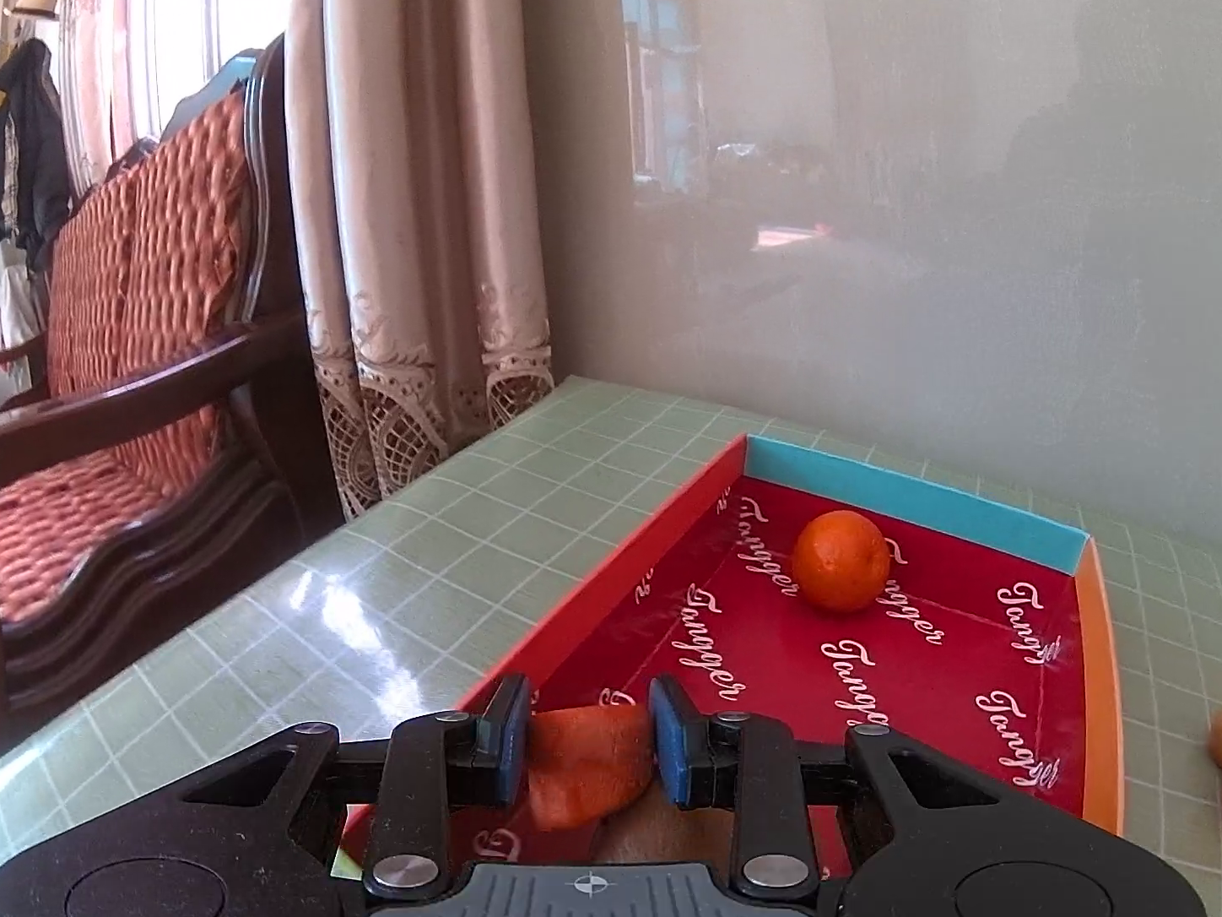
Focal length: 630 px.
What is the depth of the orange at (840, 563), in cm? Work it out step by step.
Real size ≈ 4.2 cm
Opposite edges: (821, 610), (861, 514)
Size in the image = √((861 − 821)² + (610 − 514)²) = 104 px
Depth = focal length × real size / size in the image = 630 × 4.2 / 104 = 25.4 cm
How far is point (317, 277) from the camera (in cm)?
44.2
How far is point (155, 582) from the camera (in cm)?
50.3
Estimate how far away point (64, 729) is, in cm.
19.6
